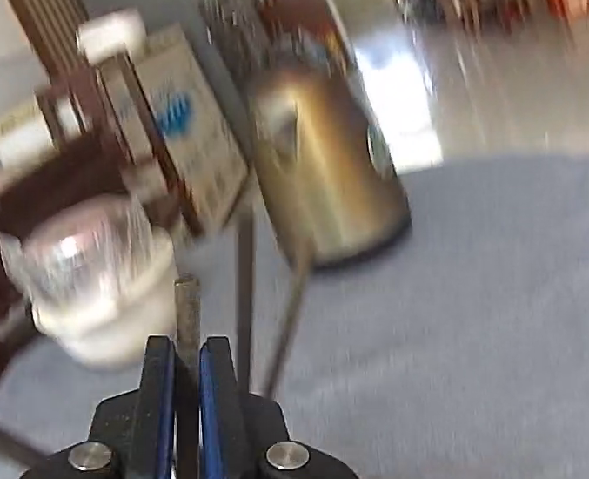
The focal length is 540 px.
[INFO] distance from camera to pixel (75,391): 20.8 inches
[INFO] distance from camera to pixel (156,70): 85.4 inches
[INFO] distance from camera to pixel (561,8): 132.1 inches
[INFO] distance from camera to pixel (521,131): 82.9 inches
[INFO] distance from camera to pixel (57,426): 18.9 inches
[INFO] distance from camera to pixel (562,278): 16.2 inches
